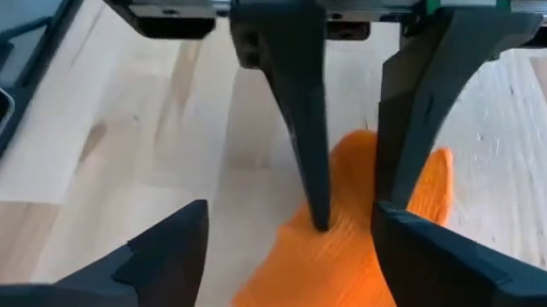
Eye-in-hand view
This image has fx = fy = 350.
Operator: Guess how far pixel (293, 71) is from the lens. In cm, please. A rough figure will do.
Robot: 11 centimetres
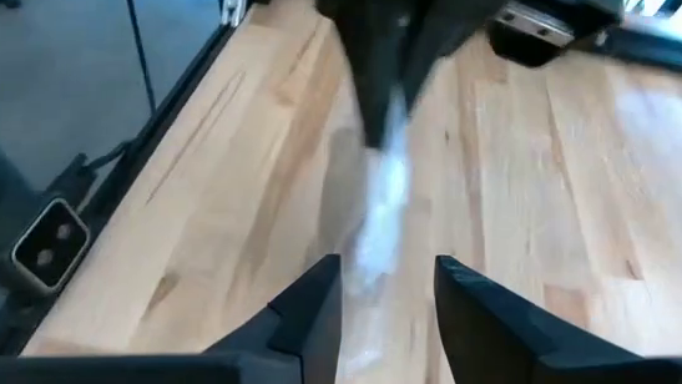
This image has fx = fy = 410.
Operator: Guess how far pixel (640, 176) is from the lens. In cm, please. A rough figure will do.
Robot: 38 centimetres
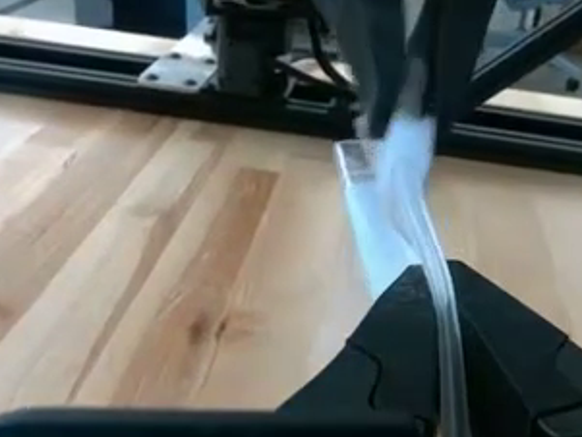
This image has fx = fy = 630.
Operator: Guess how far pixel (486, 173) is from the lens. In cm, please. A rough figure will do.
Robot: 46 centimetres
